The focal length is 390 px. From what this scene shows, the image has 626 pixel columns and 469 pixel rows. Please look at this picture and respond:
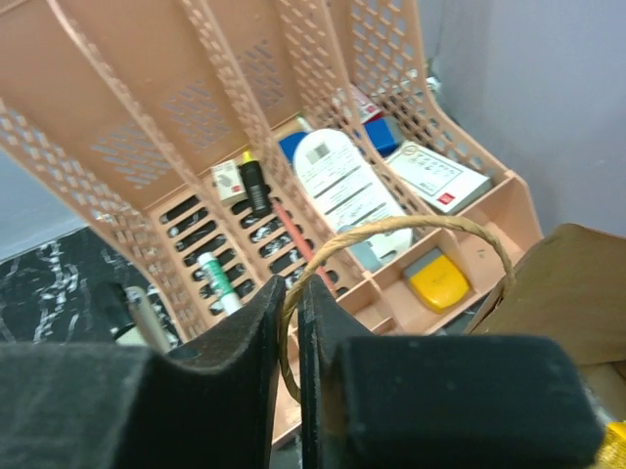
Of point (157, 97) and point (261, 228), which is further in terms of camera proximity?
point (261, 228)

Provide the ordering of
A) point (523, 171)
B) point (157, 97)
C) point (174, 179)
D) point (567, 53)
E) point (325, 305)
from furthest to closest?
point (174, 179), point (523, 171), point (157, 97), point (567, 53), point (325, 305)

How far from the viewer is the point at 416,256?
0.350m

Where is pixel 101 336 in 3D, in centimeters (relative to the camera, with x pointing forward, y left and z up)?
(43.7, 24.3, -11.3)

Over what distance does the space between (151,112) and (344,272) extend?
25.4 cm

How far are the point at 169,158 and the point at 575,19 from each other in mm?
332

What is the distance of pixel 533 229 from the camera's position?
1.163ft

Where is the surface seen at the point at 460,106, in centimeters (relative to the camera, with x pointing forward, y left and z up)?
(49.1, -18.8, 17.0)

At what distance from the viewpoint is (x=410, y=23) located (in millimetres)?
337

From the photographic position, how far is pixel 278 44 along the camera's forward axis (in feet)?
1.306

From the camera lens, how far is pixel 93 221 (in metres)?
0.300

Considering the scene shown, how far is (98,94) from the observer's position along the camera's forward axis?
13.18 inches

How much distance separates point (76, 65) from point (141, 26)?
61mm

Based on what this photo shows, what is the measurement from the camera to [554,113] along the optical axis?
342mm

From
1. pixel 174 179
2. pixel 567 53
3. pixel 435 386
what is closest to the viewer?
pixel 435 386

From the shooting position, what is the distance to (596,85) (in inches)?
11.49

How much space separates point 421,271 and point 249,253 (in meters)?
0.193

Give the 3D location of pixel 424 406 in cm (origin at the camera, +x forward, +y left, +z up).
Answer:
(3.6, -1.1, -1.6)

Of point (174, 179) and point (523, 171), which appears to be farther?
point (174, 179)

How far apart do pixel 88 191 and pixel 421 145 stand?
1.128 ft

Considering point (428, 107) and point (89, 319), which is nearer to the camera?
point (428, 107)

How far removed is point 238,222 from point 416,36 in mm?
271

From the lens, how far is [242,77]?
29.2 cm
